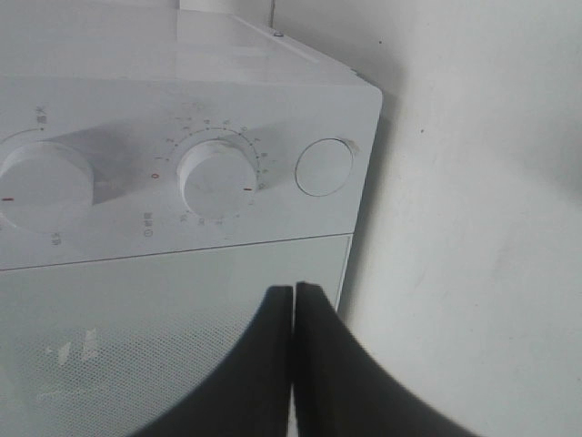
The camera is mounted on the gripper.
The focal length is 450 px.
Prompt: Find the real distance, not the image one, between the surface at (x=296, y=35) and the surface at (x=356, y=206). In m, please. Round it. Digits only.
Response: 0.20

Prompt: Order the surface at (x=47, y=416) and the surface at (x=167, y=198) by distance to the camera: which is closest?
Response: surface at (x=167, y=198)

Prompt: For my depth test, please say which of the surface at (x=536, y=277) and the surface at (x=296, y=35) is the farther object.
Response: surface at (x=296, y=35)

